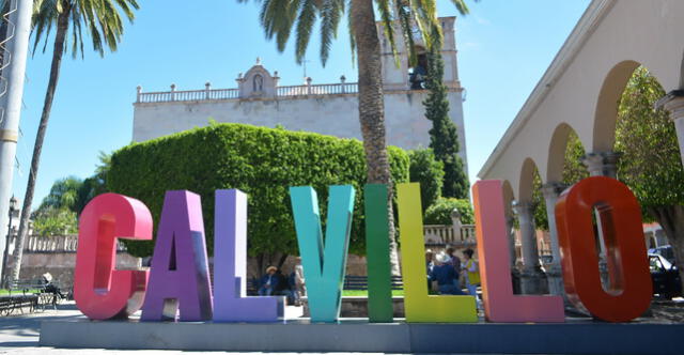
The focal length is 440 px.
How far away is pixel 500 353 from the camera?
255 inches

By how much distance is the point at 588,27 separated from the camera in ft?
28.0

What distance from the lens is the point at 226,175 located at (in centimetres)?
1806

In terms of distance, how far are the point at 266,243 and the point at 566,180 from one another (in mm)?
12336

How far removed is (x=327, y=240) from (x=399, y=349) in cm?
207

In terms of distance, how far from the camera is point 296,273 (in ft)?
44.2

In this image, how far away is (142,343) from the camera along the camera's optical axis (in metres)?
7.23

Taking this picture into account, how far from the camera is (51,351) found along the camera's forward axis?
6.96 meters

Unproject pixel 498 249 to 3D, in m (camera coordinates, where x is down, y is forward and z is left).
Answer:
(1.15, 7.02, -2.49)

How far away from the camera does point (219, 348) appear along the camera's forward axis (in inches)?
278

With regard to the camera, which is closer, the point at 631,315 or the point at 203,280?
the point at 631,315

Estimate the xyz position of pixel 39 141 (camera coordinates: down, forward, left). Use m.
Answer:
(-1.62, 19.97, 13.69)

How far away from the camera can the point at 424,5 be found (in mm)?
14172

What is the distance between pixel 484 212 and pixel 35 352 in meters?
7.36

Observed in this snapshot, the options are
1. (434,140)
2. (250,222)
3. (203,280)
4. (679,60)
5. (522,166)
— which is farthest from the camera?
(434,140)

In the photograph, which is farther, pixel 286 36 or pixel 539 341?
pixel 286 36

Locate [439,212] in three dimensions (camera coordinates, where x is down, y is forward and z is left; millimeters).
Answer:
(1993, 25359, -5612)

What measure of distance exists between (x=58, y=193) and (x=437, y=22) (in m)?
41.1

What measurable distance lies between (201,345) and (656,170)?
44.1 ft

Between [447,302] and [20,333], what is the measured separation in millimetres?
8806

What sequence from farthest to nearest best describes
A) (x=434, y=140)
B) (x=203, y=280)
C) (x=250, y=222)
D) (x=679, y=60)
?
(x=434, y=140) > (x=250, y=222) > (x=203, y=280) > (x=679, y=60)

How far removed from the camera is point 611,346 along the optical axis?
6.22 metres

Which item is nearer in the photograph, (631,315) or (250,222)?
(631,315)
